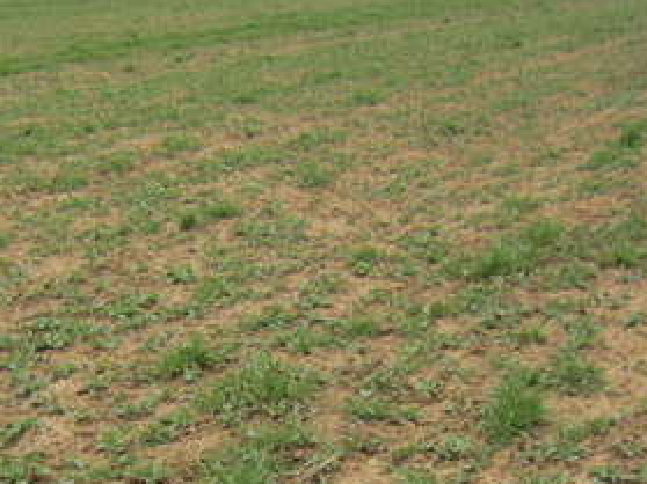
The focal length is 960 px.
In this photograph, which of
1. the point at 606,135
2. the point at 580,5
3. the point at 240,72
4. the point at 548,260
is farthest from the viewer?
the point at 580,5

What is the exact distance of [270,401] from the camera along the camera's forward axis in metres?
4.09

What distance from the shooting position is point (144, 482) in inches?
136

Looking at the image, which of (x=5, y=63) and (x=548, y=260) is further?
(x=5, y=63)

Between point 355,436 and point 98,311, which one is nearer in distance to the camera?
point 355,436

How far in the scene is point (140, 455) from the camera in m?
3.66

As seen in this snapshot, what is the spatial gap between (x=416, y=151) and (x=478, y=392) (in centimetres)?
502

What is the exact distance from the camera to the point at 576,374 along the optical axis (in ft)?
13.8

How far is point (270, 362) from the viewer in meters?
4.39

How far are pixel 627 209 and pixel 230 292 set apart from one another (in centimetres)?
303

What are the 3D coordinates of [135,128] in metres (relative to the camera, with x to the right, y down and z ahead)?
(-2.00, -1.20, 10.23)

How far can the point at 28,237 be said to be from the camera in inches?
257

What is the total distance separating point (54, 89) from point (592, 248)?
9.15 m

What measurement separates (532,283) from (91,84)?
958 centimetres

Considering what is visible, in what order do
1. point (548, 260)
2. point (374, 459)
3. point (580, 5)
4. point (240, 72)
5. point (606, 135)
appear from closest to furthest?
point (374, 459)
point (548, 260)
point (606, 135)
point (240, 72)
point (580, 5)

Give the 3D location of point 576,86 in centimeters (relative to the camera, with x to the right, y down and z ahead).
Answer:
(315, -193, 1212)

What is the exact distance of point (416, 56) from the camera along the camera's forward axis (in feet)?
50.6

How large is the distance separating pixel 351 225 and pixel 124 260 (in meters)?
1.60

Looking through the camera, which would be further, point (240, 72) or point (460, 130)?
point (240, 72)

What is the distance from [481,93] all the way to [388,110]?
4.92 feet

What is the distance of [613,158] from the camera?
26.8ft

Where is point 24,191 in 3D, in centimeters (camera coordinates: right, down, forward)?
(-241, -41, 772)

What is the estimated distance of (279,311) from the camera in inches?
200
